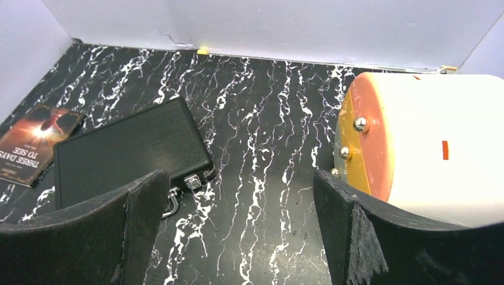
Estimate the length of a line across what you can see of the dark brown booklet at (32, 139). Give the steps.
True size ≈ 20.5 cm
Opposite edges: (3, 179), (57, 108)
Size in pixels = sqrt((57 - 3)^2 + (179 - 108)^2) = 89 px
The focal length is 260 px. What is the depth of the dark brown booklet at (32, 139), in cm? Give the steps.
Depth = focal length * true size / size in pixels = 260 * 20.5 / 89 = 59.9 cm
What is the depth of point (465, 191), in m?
0.286
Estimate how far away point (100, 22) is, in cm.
79.1
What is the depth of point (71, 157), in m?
0.529
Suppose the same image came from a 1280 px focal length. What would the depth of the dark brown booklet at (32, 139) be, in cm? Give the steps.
Depth = focal length * true size / size in pixels = 1280 * 20.5 / 89 = 294.8 cm
